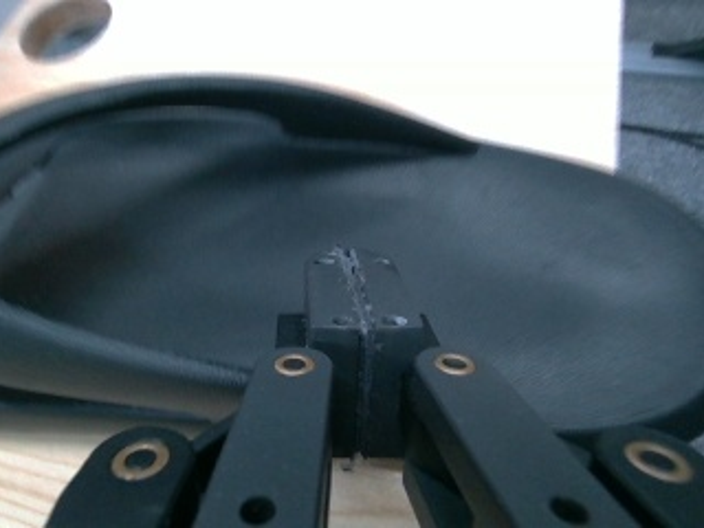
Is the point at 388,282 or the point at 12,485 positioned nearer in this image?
the point at 388,282

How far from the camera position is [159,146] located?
0.563 feet

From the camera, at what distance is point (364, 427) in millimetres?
84

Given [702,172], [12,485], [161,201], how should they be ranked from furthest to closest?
[702,172] → [161,201] → [12,485]

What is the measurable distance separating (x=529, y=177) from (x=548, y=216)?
0.017 meters

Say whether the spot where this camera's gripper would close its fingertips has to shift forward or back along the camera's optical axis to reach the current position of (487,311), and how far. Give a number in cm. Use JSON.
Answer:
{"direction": "forward", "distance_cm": 3.3}

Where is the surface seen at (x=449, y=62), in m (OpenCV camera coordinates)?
(0.039, -0.081, 0.196)

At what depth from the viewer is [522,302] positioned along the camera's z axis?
5.74 inches

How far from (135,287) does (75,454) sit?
5.6cm

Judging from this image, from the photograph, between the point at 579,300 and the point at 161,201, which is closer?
the point at 579,300

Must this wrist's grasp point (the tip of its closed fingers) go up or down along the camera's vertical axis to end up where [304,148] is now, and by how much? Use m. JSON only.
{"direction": "up", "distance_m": 0.050}

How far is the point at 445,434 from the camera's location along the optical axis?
6.4 cm

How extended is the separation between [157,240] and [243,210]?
0.033m

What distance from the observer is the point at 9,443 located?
13.8cm

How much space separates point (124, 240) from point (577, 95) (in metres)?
0.175

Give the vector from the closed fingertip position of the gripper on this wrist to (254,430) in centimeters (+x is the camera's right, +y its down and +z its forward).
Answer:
(-1.0, 1.4, -5.5)

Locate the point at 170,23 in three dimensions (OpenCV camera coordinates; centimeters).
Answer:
(-8.8, -11.7, 22.3)

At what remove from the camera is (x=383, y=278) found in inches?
3.89

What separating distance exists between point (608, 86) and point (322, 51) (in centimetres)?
11.2

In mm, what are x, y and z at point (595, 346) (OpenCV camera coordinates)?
(63, 22, 132)

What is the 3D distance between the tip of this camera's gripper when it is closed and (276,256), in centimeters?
5.8

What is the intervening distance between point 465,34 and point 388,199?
8.5 cm

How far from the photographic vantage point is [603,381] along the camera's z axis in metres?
0.122

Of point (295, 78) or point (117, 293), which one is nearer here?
point (117, 293)

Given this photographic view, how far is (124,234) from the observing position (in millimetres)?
167

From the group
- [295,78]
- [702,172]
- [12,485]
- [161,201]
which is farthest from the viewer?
[702,172]

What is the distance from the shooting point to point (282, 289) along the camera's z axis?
15.9 centimetres
